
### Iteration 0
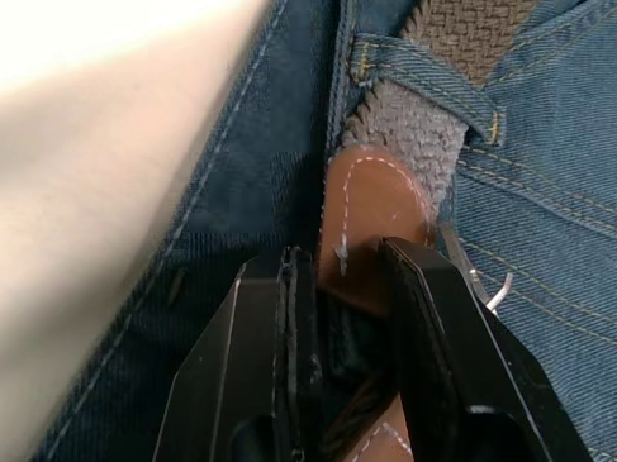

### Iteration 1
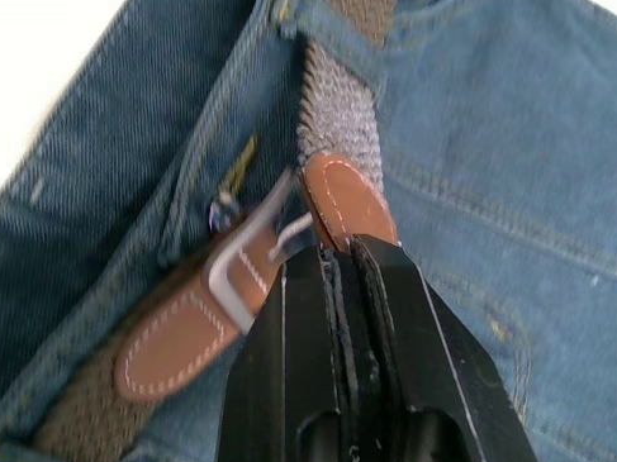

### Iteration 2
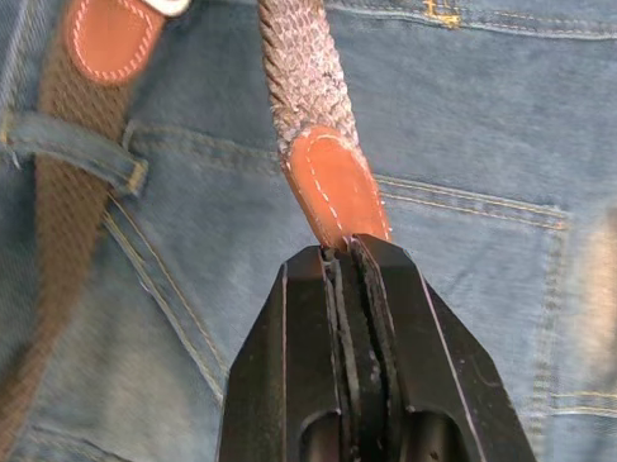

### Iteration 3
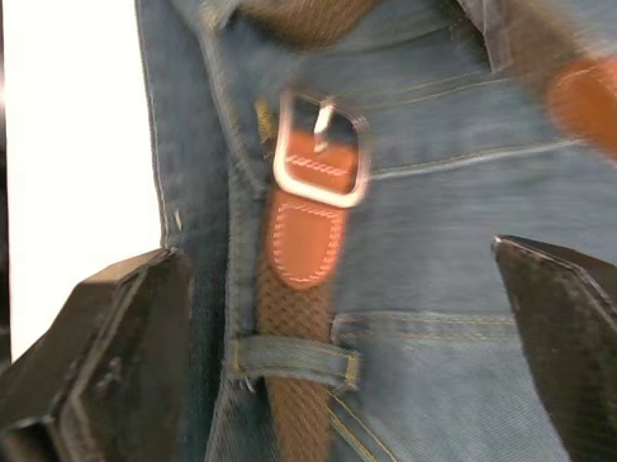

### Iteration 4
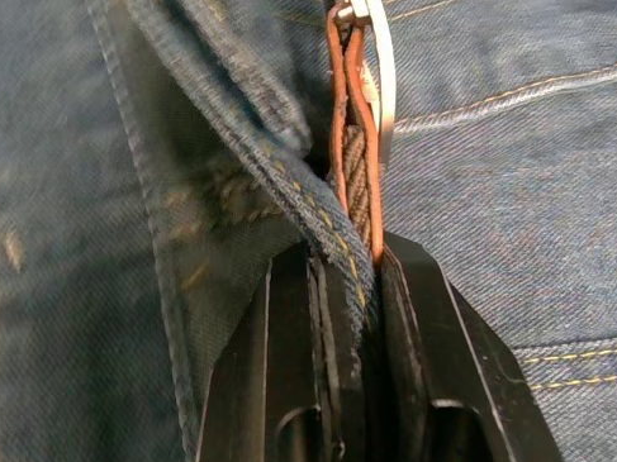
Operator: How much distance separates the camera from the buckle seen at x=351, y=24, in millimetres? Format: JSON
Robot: {"estimate_mm": 88}
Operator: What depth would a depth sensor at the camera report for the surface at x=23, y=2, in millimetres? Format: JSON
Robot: {"estimate_mm": 125}
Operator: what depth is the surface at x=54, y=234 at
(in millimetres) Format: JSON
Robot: {"estimate_mm": 104}
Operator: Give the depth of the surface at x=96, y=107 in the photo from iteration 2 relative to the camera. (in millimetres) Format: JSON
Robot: {"estimate_mm": 177}
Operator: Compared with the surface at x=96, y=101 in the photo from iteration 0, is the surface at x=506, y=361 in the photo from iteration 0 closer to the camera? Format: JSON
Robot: {"estimate": true}
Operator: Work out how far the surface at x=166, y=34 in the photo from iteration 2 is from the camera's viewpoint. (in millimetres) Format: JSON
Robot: {"estimate_mm": 192}
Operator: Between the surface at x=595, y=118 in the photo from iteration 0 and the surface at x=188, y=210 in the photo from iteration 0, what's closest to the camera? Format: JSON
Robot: {"estimate": "surface at x=188, y=210 in the photo from iteration 0"}
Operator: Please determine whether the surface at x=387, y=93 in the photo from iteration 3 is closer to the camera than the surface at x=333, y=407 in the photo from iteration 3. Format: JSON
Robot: {"estimate": false}
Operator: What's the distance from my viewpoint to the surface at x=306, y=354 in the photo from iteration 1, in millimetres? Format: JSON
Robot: {"estimate_mm": 62}
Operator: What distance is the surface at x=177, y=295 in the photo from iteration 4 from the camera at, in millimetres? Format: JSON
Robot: {"estimate_mm": 100}
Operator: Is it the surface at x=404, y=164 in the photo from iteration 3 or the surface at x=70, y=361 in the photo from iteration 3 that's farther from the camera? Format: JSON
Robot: {"estimate": "surface at x=404, y=164 in the photo from iteration 3"}
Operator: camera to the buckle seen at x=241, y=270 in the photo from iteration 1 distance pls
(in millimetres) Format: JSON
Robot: {"estimate_mm": 110}
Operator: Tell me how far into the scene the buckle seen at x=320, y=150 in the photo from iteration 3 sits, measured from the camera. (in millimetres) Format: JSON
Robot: {"estimate_mm": 193}
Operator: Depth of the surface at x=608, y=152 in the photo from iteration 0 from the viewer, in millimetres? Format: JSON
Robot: {"estimate_mm": 147}
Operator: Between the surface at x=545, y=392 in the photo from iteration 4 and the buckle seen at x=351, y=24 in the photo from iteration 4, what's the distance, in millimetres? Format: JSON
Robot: {"estimate_mm": 83}
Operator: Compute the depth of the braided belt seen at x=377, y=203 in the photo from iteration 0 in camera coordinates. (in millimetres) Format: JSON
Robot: {"estimate_mm": 102}
